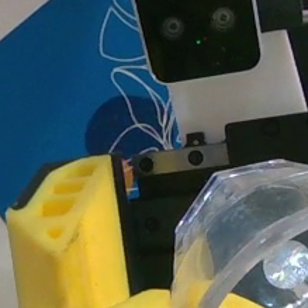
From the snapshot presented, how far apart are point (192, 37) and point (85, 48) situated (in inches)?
20.39

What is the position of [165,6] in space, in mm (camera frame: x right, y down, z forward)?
(4, -52, 192)

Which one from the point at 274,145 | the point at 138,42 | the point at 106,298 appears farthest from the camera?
the point at 138,42

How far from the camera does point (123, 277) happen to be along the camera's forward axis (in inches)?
7.17

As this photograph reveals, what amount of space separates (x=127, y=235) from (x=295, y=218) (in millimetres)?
122

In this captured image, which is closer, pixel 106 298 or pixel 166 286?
pixel 106 298

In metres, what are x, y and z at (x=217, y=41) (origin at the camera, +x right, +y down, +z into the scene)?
(0.022, -0.040, 0.193)

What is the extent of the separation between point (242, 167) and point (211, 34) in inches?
1.90

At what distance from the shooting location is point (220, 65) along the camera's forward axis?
0.645 ft

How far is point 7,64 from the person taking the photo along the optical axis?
70.2 cm

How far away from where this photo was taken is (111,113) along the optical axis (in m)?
0.688

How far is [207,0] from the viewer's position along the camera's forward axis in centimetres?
18.8

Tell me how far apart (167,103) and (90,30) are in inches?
5.34

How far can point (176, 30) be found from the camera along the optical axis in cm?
19.5

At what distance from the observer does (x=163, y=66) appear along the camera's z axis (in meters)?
0.200

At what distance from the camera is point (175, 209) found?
208mm

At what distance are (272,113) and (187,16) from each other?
4.7cm

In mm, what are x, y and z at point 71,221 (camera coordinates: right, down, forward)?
(-22, 18, 152)

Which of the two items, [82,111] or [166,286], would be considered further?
[82,111]

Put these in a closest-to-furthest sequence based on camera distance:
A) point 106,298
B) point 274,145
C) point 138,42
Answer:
point 106,298
point 274,145
point 138,42

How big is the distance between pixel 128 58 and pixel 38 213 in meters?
0.544

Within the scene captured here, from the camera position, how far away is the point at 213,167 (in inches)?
8.03

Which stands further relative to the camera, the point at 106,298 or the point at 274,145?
the point at 274,145
